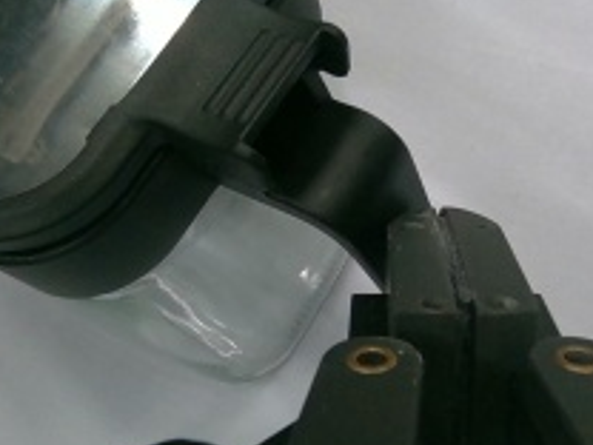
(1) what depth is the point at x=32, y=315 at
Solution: Around 19.3 cm.
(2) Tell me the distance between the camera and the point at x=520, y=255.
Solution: Around 15.1 cm.
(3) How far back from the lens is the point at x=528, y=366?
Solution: Around 6.8 cm.
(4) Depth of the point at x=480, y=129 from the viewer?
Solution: Around 17.1 cm.
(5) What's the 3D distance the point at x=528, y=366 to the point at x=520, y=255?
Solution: Around 8.9 cm.
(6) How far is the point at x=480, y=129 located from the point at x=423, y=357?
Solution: Around 11.2 cm.
